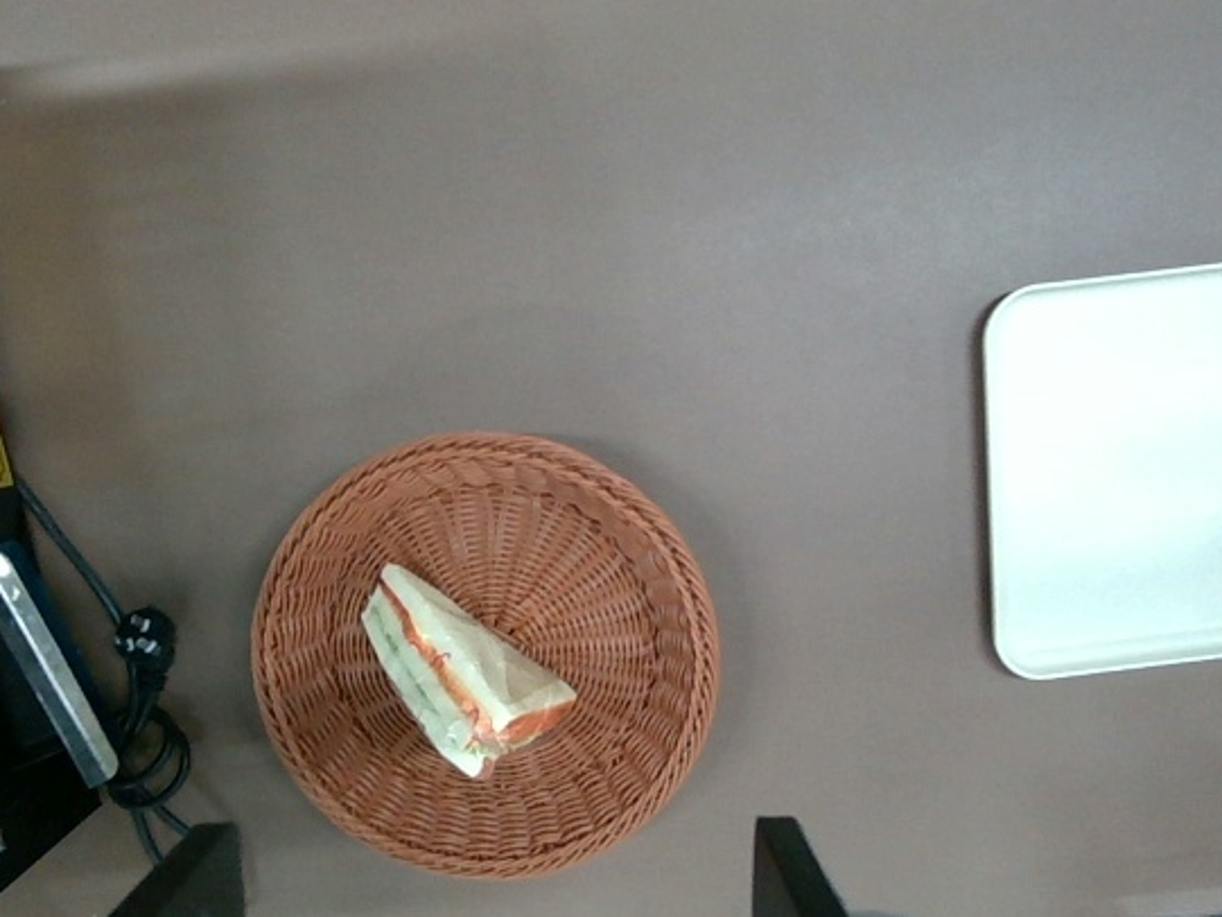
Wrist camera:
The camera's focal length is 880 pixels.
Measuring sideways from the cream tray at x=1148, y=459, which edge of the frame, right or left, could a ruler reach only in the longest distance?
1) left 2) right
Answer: 1
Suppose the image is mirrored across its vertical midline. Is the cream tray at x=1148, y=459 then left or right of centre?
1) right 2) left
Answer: 2
